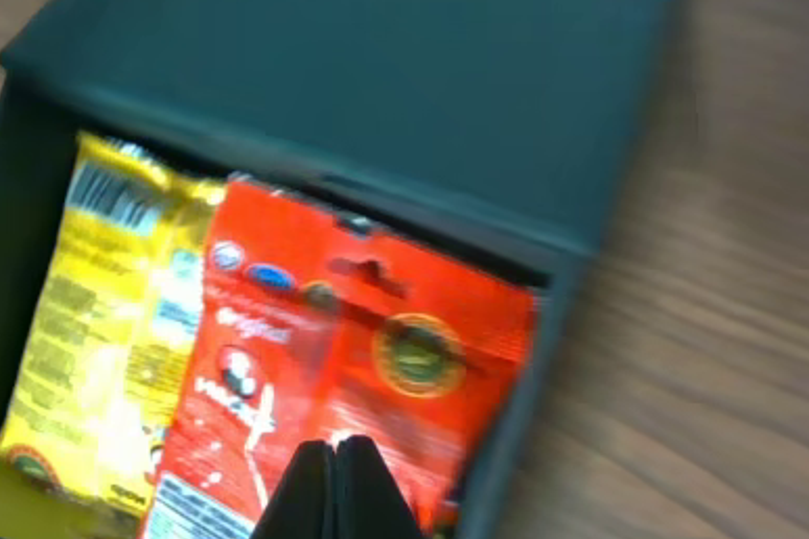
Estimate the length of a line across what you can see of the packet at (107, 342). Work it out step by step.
Real size ≈ 13.2 cm
Edge pixels: (66, 494), (156, 163)
Apparent size = √((156 − 66)² + (494 − 163)²) = 343 px
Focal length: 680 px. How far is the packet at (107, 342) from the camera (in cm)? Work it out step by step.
Depth = focal length × real size / apparent size = 680 × 13.2 / 343 = 26.2 cm
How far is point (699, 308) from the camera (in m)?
0.242
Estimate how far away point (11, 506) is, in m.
0.267
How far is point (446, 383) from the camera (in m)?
0.222
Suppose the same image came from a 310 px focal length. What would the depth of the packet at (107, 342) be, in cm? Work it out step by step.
Depth = focal length × real size / apparent size = 310 × 13.2 / 343 = 11.9 cm
